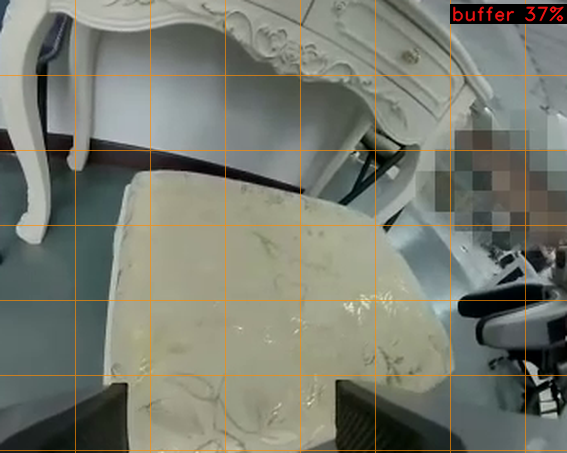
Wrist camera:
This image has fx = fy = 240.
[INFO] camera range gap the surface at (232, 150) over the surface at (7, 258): 22 inches
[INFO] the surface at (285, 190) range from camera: 45 inches
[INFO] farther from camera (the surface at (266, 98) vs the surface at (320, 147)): the surface at (320, 147)
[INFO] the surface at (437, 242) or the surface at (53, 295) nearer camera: the surface at (53, 295)
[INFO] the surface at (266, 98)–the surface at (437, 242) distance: 81 inches
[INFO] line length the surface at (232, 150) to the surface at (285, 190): 12 inches
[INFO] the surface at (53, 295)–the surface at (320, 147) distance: 41 inches
